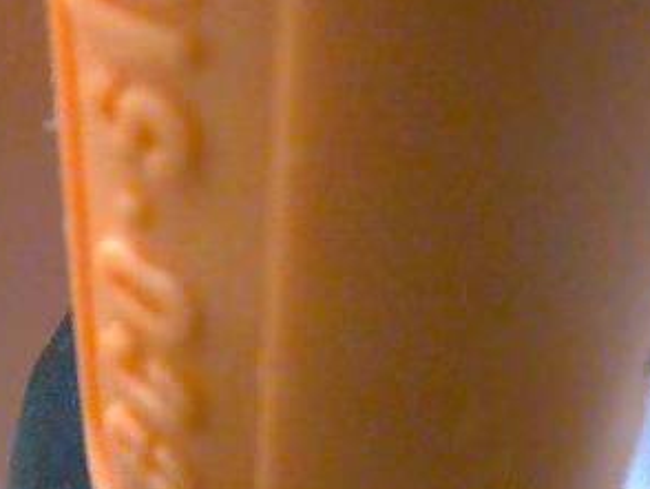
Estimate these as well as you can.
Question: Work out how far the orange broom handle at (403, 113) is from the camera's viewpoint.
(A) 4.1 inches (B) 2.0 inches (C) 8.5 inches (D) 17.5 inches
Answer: (B)

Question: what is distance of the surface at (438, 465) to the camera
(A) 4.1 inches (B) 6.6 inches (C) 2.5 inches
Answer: (C)

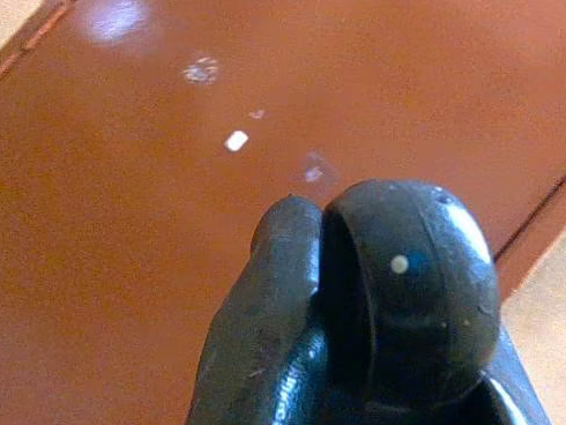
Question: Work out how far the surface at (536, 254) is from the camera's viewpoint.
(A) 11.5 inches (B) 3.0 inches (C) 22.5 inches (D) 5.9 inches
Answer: (C)

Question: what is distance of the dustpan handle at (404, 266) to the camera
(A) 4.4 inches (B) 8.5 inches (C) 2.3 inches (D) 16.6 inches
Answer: (C)

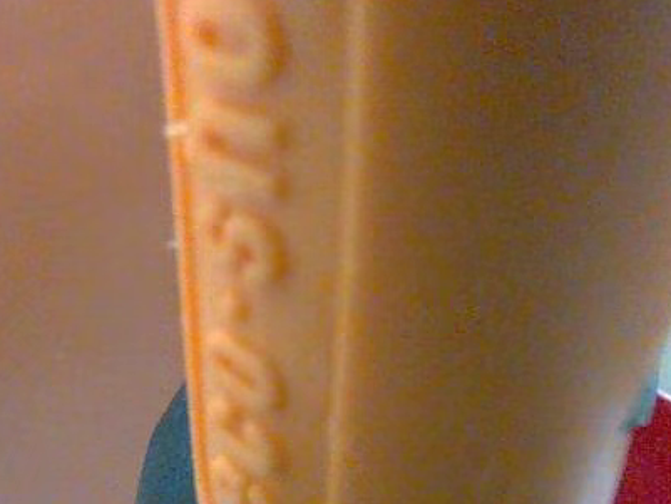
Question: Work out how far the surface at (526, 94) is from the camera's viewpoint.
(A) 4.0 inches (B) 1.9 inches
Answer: (B)

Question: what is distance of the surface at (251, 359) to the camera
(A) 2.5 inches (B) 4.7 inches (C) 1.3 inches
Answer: (A)

